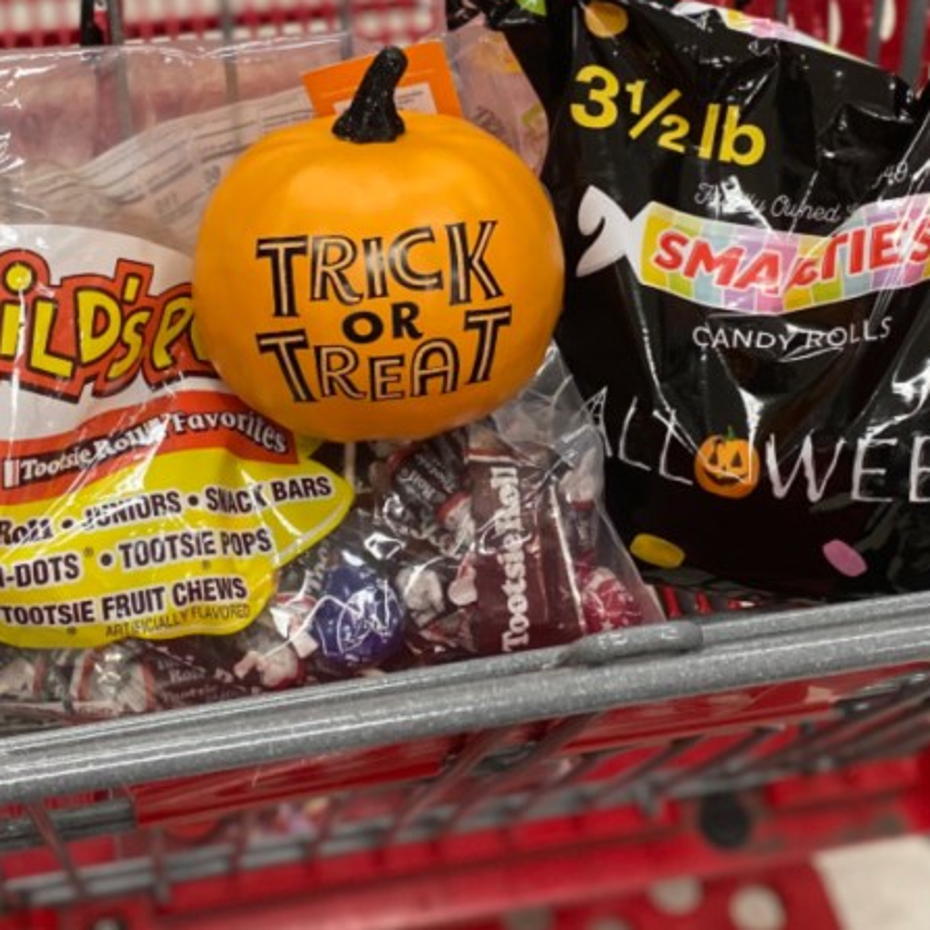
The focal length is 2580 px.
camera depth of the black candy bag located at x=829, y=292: 885 mm.
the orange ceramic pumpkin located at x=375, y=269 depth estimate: 791 mm.
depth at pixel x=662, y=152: 898 mm.
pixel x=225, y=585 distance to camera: 840 mm.
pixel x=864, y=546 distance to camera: 875 mm.
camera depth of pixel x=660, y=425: 877 mm.
